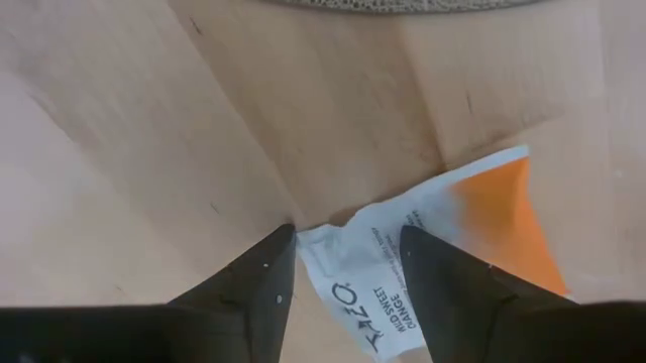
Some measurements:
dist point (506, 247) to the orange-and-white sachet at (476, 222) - 1.7 cm.
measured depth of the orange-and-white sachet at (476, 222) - 10.7 cm.
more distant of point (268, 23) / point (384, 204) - Point (384, 204).
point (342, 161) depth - 9.6 cm.
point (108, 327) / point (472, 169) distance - 9.5 cm.
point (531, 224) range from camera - 10.8 cm.
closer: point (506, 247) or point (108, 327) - Point (108, 327).
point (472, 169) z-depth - 9.8 cm.
